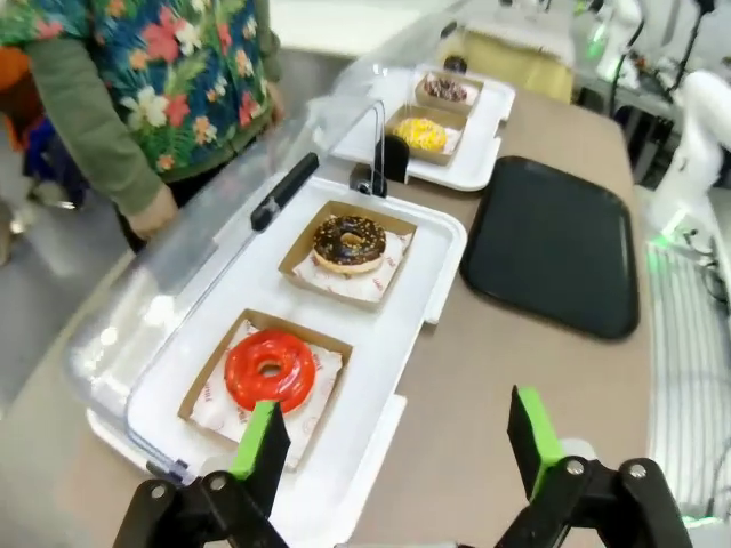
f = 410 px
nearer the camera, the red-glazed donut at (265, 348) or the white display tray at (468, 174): the red-glazed donut
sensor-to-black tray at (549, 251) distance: 57 centimeters
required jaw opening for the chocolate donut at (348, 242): 9 centimeters
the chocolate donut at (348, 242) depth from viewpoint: 53 centimeters
